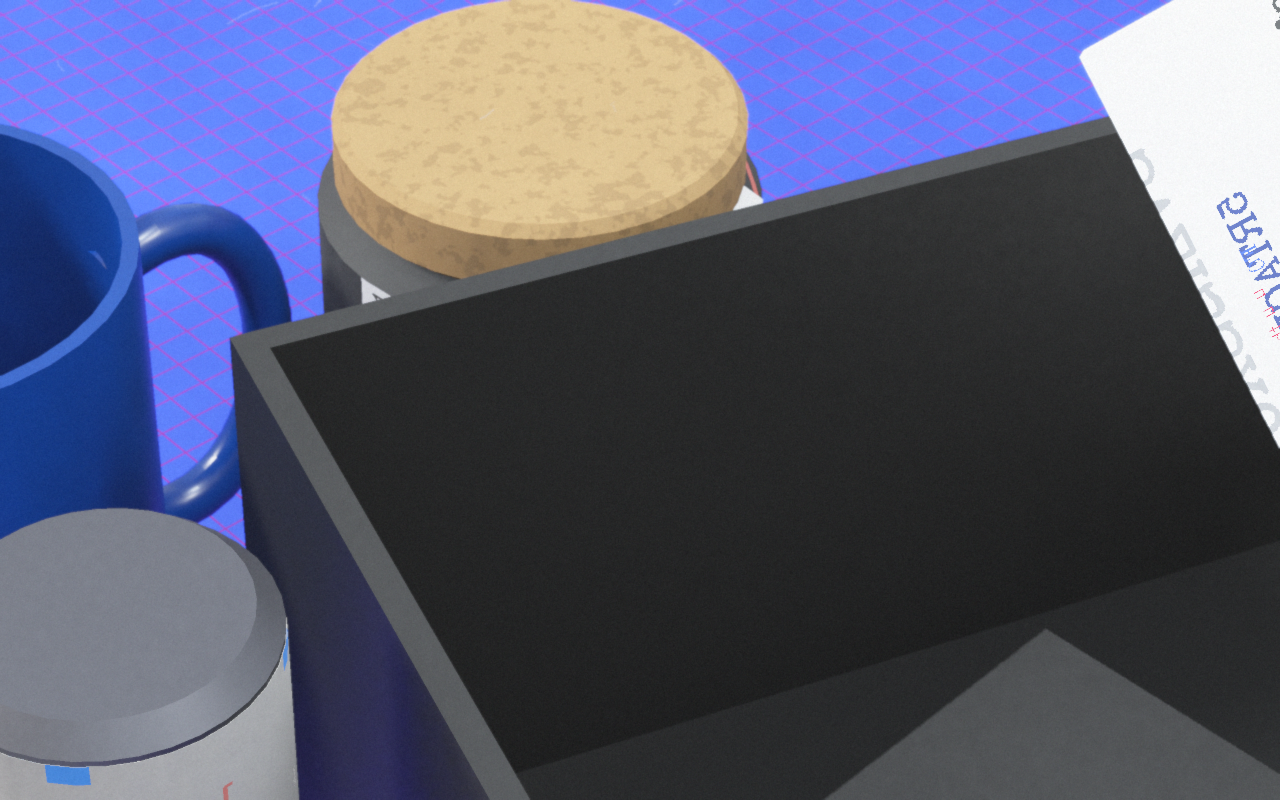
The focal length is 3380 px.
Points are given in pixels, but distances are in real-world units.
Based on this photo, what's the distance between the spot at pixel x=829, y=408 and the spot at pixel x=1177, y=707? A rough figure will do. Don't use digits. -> four inches
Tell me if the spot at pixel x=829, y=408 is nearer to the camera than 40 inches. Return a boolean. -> true
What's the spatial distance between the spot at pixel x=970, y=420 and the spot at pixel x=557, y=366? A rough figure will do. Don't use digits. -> four inches
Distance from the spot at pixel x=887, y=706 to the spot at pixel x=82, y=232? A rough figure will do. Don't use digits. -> seven inches
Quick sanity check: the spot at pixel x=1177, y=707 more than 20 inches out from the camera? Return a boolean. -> true
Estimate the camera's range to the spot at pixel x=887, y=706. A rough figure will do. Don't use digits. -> twenty-six inches
